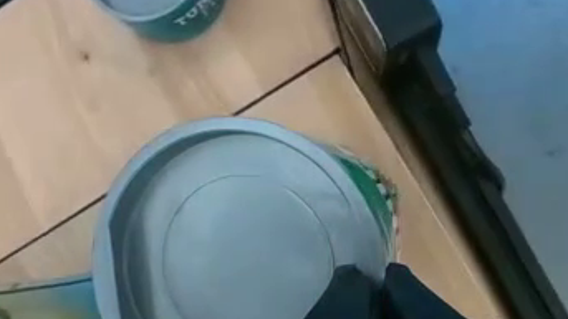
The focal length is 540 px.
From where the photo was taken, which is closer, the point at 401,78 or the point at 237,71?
the point at 401,78

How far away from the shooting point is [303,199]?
116 mm

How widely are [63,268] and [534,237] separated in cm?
99.6

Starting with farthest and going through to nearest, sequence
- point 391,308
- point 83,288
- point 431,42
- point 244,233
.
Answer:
point 431,42
point 83,288
point 244,233
point 391,308

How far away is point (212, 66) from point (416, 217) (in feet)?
0.454

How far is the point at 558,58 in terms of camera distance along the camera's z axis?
1.070m

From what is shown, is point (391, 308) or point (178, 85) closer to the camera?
point (391, 308)

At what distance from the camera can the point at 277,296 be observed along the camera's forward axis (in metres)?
0.117

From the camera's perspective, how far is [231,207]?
0.398 feet

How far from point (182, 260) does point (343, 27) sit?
0.585ft

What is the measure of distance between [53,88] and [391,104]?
0.607ft

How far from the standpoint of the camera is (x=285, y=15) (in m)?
0.285

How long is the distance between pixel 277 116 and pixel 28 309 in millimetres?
122

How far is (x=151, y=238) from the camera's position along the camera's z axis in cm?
12.5

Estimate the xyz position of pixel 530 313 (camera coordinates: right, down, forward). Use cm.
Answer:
(11.3, 7.0, 23.3)

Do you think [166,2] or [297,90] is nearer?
[297,90]

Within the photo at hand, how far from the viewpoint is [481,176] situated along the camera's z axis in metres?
0.246

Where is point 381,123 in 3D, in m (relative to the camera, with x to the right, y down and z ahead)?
(0.041, -0.015, 0.223)

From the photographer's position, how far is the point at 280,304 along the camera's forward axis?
4.60 inches

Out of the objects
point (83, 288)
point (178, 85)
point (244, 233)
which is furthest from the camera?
point (178, 85)

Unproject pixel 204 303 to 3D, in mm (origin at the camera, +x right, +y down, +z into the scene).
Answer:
(-18, 33, 122)

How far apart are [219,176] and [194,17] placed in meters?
0.173

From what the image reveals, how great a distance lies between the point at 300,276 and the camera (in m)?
0.116
